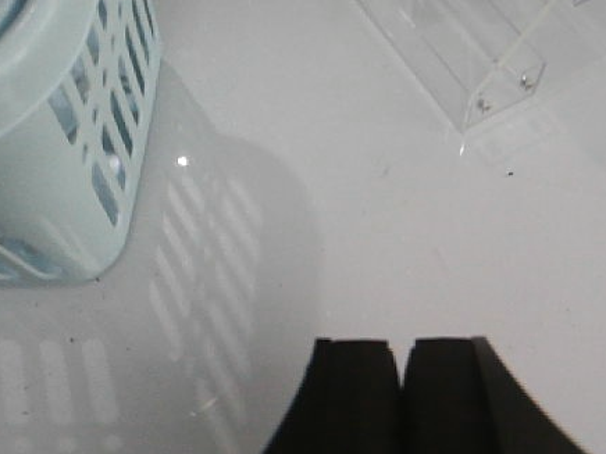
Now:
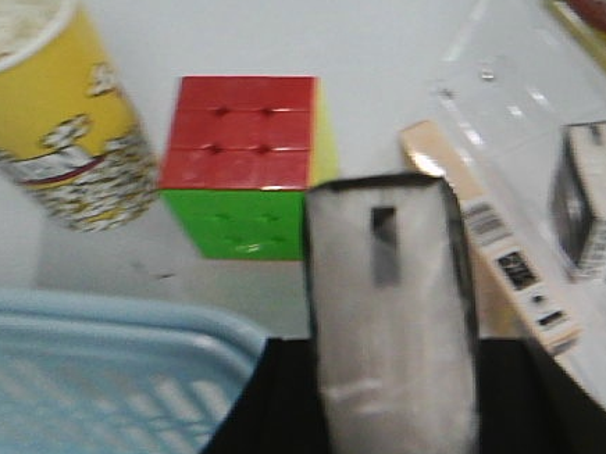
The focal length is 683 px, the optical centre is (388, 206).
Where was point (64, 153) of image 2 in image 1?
out of view
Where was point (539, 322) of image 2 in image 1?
out of view
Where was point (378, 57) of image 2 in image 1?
out of view
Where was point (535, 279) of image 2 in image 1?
out of view
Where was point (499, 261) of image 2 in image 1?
out of view
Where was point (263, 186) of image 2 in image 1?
out of view
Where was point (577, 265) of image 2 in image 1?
out of view
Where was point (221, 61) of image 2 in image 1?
out of view
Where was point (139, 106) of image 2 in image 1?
out of view
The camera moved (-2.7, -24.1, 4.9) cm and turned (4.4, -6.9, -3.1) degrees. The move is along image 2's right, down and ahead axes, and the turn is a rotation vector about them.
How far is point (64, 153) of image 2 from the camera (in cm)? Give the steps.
Match in image 1: out of view, so can't triangulate
Depth ~ 39.9 cm
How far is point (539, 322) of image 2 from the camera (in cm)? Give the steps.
Match in image 1: out of view, so can't triangulate
Depth ~ 34.7 cm
